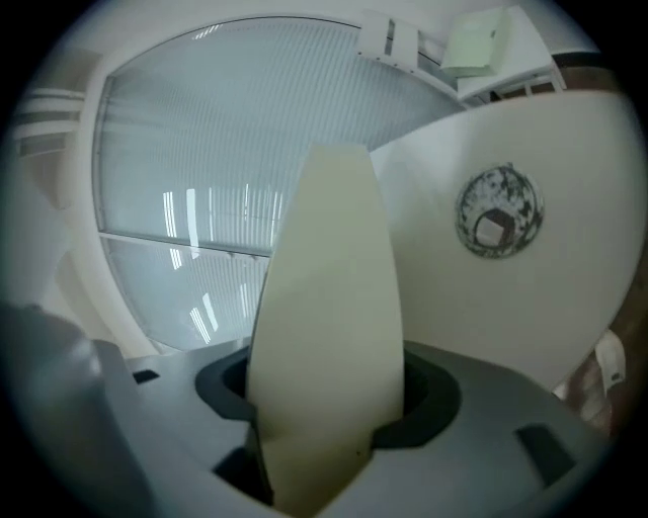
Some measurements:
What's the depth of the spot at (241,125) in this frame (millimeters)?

It's roughly 399 mm from the lens.

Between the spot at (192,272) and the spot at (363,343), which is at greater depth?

That's the spot at (192,272).

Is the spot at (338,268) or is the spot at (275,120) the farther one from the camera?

The spot at (275,120), it's more distant.

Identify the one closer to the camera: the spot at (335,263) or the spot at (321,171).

The spot at (335,263), by the look of it.

